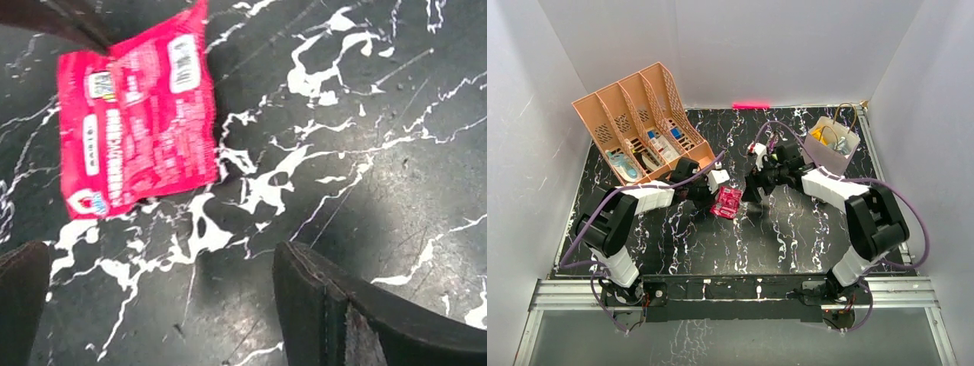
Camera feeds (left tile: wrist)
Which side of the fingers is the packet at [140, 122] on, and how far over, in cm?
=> Left 1.1 centimeters.
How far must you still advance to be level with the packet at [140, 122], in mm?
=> 73 millimeters.
